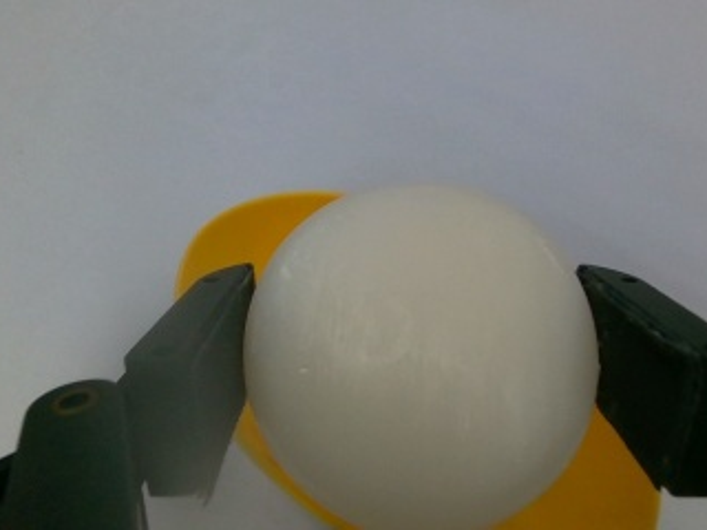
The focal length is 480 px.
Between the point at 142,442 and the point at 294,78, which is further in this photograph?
the point at 294,78

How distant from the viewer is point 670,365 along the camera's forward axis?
0.217 ft

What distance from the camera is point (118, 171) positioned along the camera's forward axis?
0.717 feet

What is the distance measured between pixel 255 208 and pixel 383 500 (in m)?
0.09

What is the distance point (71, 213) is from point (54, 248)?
17mm

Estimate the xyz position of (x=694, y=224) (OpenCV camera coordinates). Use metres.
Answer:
(0.129, -0.016, 0.176)

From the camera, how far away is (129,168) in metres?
0.22

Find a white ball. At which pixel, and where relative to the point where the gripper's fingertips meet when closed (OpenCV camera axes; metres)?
(418, 354), offset (-0.004, 0.006, -0.045)

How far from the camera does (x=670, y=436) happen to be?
6.7cm

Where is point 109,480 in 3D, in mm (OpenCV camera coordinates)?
(-26, 23, 51)

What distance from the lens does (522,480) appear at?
68 millimetres

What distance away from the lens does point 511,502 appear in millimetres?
69

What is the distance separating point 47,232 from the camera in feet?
0.69

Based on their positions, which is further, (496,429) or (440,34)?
(440,34)

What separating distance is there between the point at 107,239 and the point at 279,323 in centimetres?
16.2

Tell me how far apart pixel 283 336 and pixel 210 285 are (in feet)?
0.08

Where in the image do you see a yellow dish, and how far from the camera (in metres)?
(226,237), 0.138 metres

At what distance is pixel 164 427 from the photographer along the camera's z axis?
0.07 m
